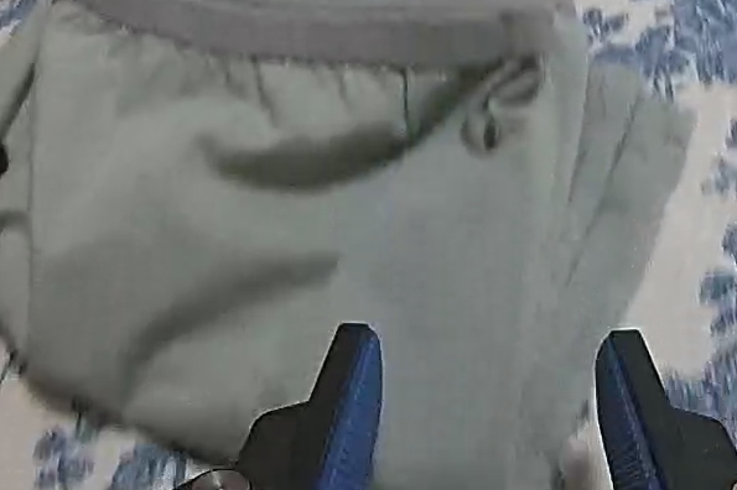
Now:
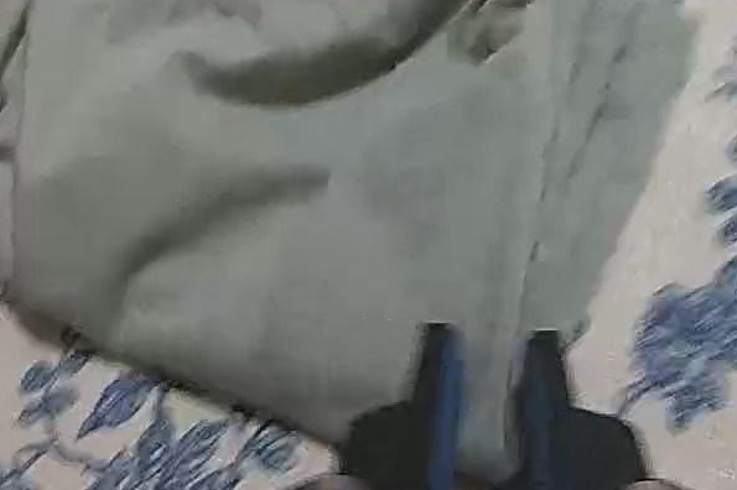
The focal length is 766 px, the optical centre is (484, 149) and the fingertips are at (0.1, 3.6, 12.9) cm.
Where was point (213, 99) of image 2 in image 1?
[227, 183]
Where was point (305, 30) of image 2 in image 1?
[315, 117]
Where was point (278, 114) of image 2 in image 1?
[289, 199]
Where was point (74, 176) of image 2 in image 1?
[90, 255]
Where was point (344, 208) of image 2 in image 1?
[357, 295]
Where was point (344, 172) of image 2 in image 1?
[356, 259]
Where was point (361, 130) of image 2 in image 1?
[371, 218]
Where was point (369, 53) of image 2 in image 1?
[379, 142]
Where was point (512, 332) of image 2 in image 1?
[519, 417]
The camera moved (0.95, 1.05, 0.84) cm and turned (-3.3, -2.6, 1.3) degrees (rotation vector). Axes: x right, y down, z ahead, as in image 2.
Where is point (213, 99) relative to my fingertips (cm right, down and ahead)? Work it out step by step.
Same point in image 1: (227, 183)
Lens distortion: small
Without the rotation = (227, 183) rotated by (3.3, 2.6, -1.3) degrees = (266, 144)
Disparity in x = 266 - 213 = 53 px
Pixels from centre = 266 - 484 = -218 px
Depth = (focal length * move right - pixels from centre * move ahead) / disparity = (766 * 0.95 - (-218) * 0.84) / 53 = (727.7 - (-183.12)) / 53 = 910.82 / 53 = 17.2 cm
Right of the camera: about -6.4 cm
Down from the camera: about -1.2 cm
Offset = (right, down, depth) - fingertips = (-6.4, -1.2, 17.2) - (0.1, 3.6, 12.9) = (-6.5, -4.8, 4.3) cm
Between the fingers? no
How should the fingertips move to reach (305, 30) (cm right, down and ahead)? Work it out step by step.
Same point in image 1: (315, 117)
Lens distortion: small
Without the rotation = (315, 117) rotated by (3.3, 2.6, -1.3) degrees = (349, 77)
Disparity in y = 77 - 30 = 47 px
Pixels from centre = 77 - 149 = -72 px
Depth = (focal length * move down - pixels from centre * move ahead) / disparity = (766 * 1.05 - (-72) * 0.84) / 47 = (804.3 - (-60.48)) / 47 = 864.78 / 47 = 18.4 cm
Right of the camera: about -4.4 cm
Down from the camera: about -3.0 cm
Offset = (right, down, depth) - fingertips = (-4.4, -3.0, 18.4) - (0.1, 3.6, 12.9) = (-4.5, -6.6, 5.5) cm
Between the fingers? no
